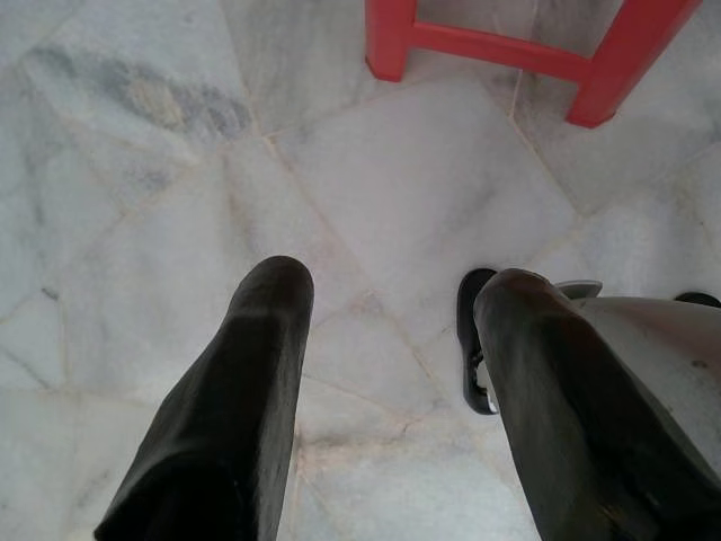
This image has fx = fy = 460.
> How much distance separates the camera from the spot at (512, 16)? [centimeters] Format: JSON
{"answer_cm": 61.3}
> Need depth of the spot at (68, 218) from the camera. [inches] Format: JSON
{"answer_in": 28.1}
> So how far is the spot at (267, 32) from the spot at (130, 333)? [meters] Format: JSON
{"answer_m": 0.496}
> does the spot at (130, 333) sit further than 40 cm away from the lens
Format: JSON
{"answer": true}
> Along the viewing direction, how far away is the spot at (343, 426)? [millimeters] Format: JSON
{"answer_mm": 657}
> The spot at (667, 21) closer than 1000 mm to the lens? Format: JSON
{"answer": true}
